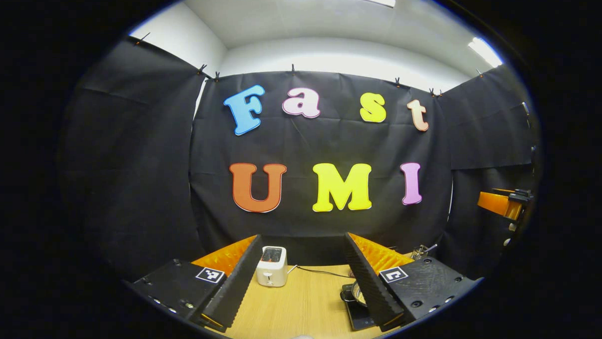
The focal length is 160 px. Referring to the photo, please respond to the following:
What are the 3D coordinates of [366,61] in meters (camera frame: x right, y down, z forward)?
(0.591, -1.119, 1.047)

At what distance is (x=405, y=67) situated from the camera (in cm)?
106.4

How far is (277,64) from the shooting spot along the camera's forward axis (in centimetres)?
95.7

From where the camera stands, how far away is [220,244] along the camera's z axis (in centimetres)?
77.4

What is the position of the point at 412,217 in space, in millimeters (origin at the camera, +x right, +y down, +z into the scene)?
(727, 366, 819)

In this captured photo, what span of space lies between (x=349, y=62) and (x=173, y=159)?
1.516 meters

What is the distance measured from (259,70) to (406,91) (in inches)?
46.09

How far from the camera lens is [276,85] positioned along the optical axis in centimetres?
89.9

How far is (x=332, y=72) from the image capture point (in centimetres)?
97.5

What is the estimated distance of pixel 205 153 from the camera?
811mm

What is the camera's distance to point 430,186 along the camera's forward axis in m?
0.841

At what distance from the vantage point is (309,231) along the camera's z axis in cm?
83.6

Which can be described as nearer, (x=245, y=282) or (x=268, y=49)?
(x=245, y=282)

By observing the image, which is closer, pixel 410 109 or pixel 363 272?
pixel 363 272

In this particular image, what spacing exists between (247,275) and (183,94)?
1.059m

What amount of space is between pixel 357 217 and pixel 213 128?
3.450 feet

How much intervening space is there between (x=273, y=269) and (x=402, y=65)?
213.4 cm

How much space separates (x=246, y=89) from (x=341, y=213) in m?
1.058

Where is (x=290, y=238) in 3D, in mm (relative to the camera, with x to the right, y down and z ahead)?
(-61, 437, 816)

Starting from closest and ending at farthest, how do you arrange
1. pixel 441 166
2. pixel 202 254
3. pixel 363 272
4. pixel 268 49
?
pixel 363 272
pixel 202 254
pixel 441 166
pixel 268 49

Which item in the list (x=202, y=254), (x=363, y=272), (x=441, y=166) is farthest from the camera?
(x=441, y=166)

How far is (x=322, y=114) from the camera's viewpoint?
904 millimetres

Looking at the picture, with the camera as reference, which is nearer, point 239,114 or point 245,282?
point 245,282
